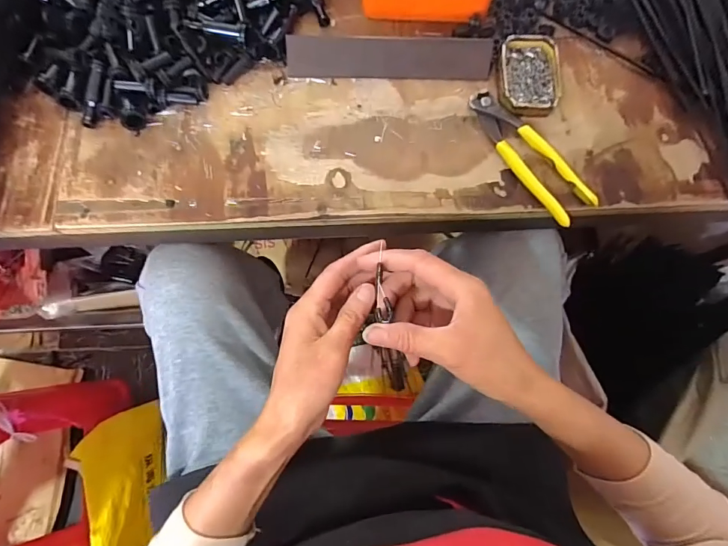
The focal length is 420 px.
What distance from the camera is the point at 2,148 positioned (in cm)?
42.3

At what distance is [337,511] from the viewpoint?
15.94 inches

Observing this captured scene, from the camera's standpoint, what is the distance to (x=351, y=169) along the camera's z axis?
43.3 cm

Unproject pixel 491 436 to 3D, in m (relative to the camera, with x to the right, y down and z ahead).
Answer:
(0.138, 0.177, 0.445)

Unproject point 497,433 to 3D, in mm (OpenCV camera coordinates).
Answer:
(145, 173, 443)

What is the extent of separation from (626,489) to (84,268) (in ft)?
3.379

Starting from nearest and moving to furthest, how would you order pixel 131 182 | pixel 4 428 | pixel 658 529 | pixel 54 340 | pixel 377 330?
pixel 377 330 < pixel 658 529 < pixel 131 182 < pixel 4 428 < pixel 54 340

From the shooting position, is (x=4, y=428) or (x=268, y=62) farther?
(x=4, y=428)

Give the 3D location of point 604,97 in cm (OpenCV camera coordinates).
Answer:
(26.2, -19.0, 45.8)

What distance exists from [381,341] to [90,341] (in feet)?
3.619

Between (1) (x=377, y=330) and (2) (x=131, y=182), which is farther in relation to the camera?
(2) (x=131, y=182)

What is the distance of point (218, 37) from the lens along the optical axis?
441 millimetres

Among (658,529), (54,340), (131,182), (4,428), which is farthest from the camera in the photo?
(54,340)

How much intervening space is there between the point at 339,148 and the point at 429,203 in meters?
0.111

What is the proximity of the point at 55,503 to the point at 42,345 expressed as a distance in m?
0.383

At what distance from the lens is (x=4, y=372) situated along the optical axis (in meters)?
1.020

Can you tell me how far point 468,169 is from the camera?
433 millimetres

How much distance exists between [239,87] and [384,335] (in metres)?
0.331

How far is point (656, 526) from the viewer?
320mm

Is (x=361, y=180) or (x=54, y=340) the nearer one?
(x=361, y=180)

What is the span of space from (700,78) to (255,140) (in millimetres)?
463

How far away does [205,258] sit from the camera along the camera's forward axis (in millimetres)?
458

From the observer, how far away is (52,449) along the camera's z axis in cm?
96.4
